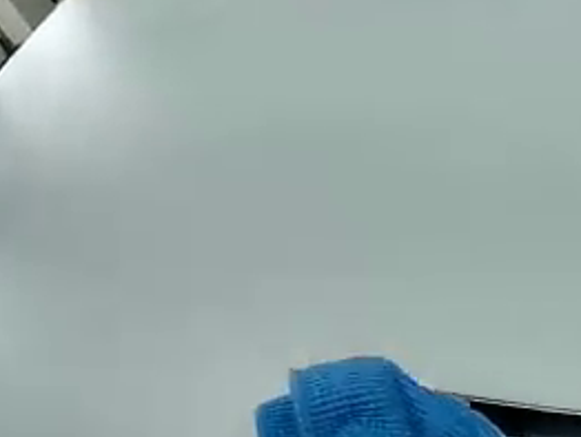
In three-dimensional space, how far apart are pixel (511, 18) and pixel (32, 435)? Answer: 34.6 centimetres
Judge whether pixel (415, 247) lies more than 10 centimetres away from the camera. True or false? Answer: true
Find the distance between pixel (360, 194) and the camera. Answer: 19.6 centimetres
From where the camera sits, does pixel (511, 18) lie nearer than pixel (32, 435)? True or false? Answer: false
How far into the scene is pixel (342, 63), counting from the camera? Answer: 25.7 centimetres
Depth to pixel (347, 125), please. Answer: 22.4 centimetres
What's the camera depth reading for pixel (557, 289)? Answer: 14.2 centimetres
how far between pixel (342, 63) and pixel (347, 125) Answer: 5.5 centimetres
